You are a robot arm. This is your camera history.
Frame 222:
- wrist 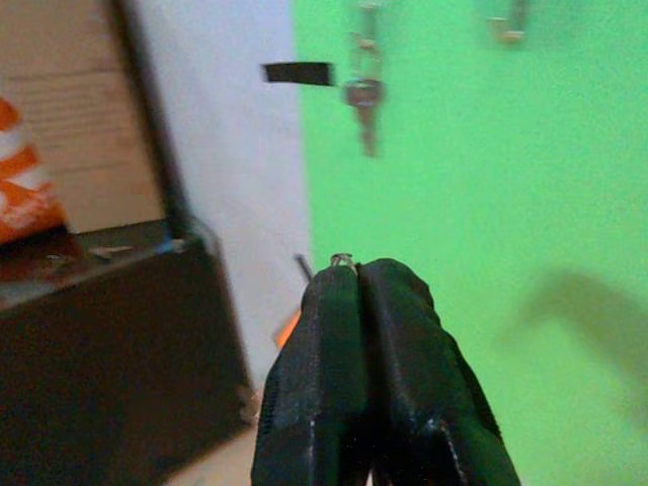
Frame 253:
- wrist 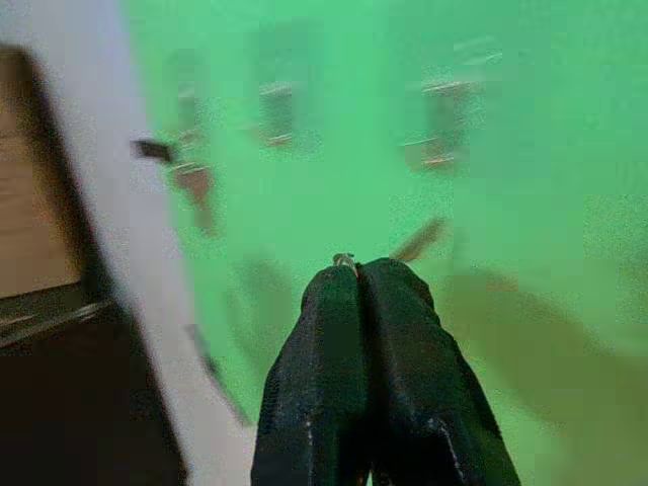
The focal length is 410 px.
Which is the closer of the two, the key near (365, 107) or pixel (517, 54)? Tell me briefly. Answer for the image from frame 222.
Pixel (517, 54), I think.
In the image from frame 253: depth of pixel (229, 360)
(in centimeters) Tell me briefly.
That's 36.8cm.
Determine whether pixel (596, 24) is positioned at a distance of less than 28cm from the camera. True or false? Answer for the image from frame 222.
true
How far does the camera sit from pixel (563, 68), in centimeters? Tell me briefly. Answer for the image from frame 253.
About 9.6cm from the camera.
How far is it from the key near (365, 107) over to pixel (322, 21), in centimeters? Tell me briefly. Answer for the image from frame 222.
Just about 7.1cm.
